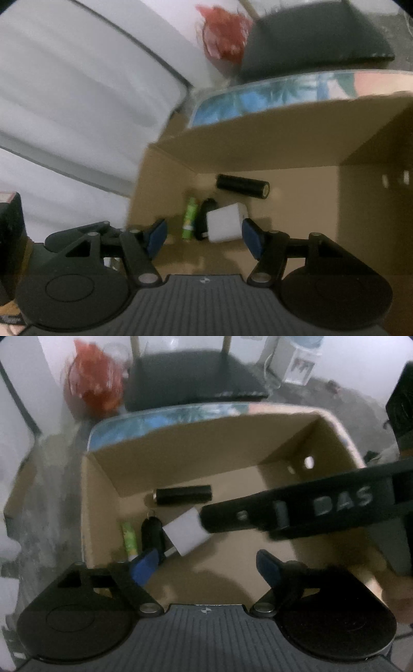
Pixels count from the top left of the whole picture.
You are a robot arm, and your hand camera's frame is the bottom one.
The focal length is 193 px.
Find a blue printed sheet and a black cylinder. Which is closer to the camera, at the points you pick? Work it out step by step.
Blue printed sheet: pixel (160, 421), depth: about 34.1 cm
Black cylinder: pixel (183, 495), depth: about 25.0 cm
Compare the depths: 25.0 < 34.1
Answer: black cylinder
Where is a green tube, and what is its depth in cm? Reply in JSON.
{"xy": [129, 537], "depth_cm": 22.4}
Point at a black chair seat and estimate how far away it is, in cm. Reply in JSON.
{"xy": [193, 380], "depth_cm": 46.6}
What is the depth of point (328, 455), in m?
0.235
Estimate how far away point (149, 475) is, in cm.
24.2
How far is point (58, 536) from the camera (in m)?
0.661
